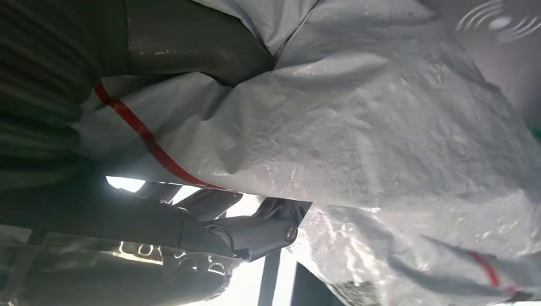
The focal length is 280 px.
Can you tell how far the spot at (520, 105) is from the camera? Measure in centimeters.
32.3

